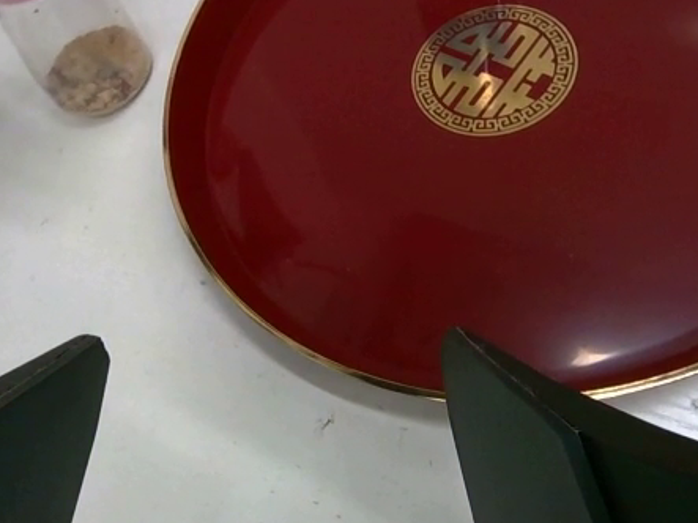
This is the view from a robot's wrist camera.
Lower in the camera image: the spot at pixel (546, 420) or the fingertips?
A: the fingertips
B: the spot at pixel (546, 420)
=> B
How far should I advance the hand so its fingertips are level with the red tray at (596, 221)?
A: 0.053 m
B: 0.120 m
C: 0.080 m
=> C
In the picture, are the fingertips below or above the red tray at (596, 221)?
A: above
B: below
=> B
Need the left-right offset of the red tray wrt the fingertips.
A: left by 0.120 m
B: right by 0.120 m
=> B
